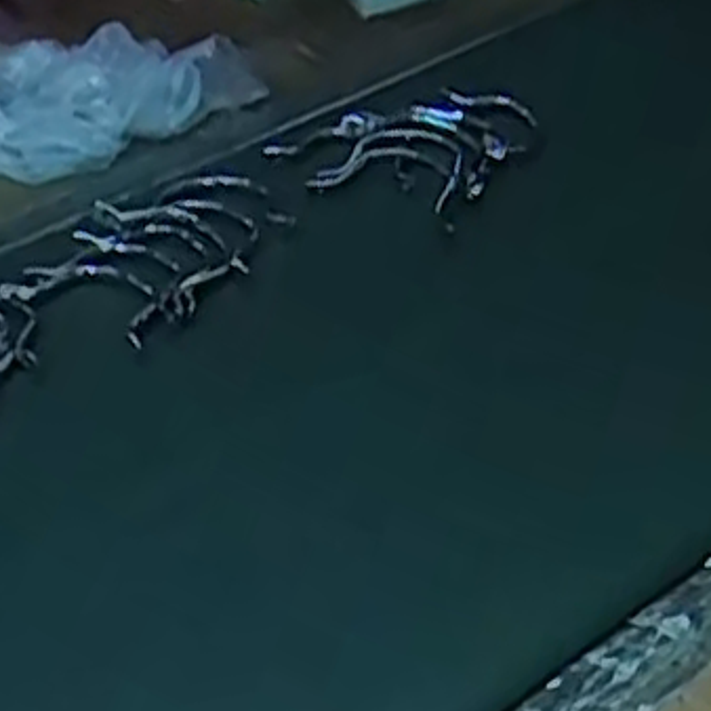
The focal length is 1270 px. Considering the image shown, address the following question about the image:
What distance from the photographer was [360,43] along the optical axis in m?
1.062

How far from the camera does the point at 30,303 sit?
2.690 ft

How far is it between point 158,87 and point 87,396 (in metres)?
0.304

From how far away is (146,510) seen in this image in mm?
702

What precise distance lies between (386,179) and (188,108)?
182mm

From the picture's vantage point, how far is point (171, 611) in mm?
647

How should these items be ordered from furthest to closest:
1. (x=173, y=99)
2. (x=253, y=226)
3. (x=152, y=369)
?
(x=173, y=99), (x=253, y=226), (x=152, y=369)

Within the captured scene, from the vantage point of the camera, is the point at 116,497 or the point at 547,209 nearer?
the point at 116,497

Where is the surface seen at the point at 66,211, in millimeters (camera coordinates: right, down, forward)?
(-198, -99, 880)

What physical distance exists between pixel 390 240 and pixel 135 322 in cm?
19.7

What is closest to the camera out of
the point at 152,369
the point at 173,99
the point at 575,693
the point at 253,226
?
the point at 575,693

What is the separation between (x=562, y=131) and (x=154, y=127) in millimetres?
303

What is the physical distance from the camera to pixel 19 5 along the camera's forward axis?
1.260 m

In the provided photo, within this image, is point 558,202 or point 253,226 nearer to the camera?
point 253,226

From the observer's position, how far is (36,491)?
692 mm

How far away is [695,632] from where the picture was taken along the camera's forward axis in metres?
0.595

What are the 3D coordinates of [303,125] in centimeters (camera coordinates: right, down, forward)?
(-3.8, -16.9, 94.1)

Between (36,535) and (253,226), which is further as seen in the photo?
(253,226)

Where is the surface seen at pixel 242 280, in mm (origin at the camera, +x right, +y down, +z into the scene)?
(-74, -49, 835)

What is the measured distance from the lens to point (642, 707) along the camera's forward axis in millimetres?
573

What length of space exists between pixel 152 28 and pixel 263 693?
67.2 centimetres

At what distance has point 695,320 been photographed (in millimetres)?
1069

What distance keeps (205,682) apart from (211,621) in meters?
0.035
